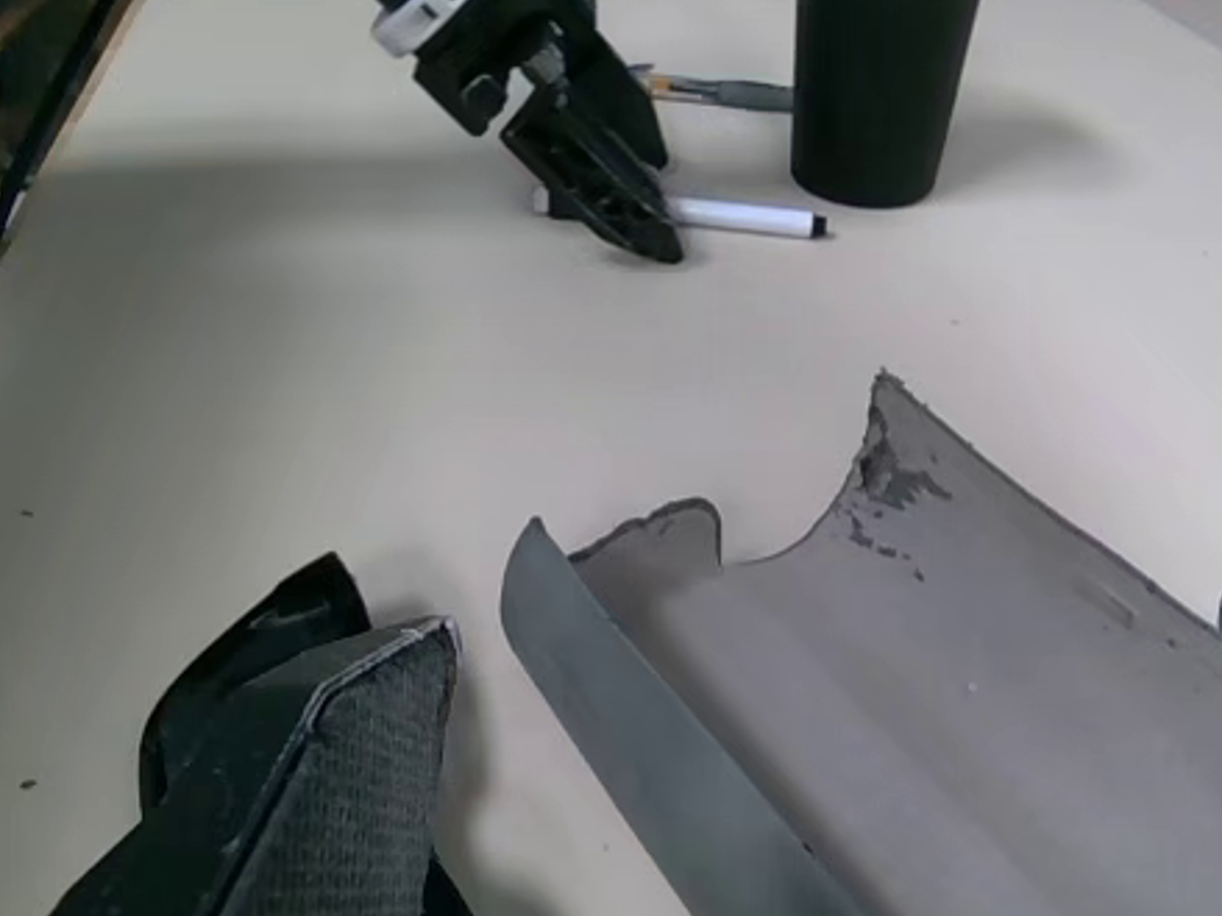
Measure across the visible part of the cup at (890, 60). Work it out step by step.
True span ≈ 6.4 cm
Opposite edges: (793, 57), (963, 63)
Apparent span = √((963 − 793)² + (63 − 57)²) = 170 px
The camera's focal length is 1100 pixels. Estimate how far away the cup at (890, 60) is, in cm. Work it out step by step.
Distance = focal length × true span / apparent span = 1100 × 6.4 / 170 = 41.4 cm
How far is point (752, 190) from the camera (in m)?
0.45
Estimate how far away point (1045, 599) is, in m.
0.25
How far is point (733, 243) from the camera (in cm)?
41.3
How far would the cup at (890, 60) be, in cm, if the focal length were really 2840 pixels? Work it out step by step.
Distance = focal length × true span / apparent span = 2840 × 6.4 / 170 = 106.9 cm
